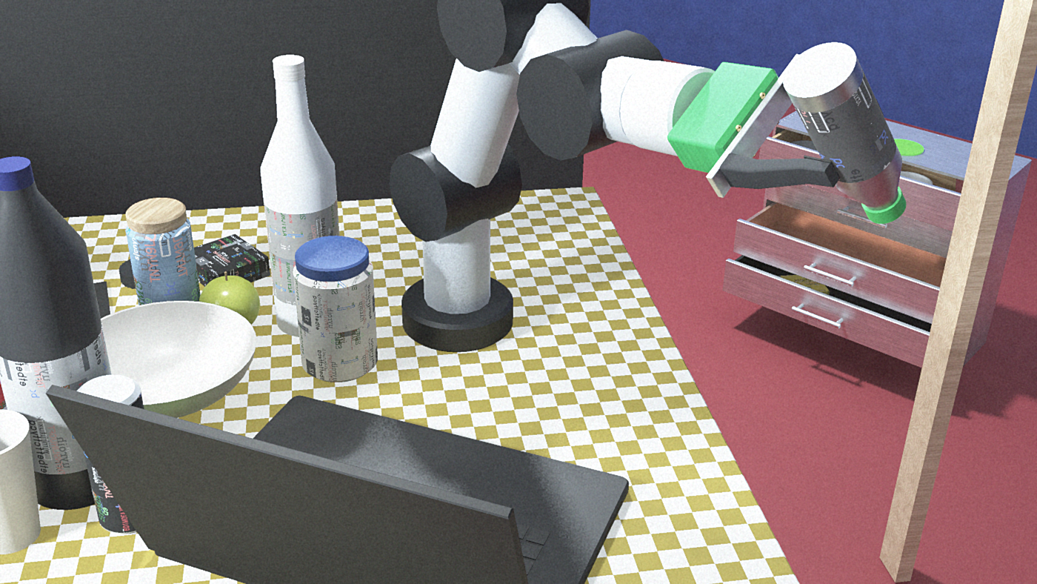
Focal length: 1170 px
### does the camera sit more than 1 foot from the laptop at (342, 507)
Return JSON.
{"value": true}

### Not the pixel distance, the real one: how far is the bowl at (179, 353) from the bottle at (848, 127) in feet? Return JSON.
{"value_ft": 2.4}

### Depth reading at the jar at (161, 251) in feet? Return JSON.
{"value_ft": 4.0}

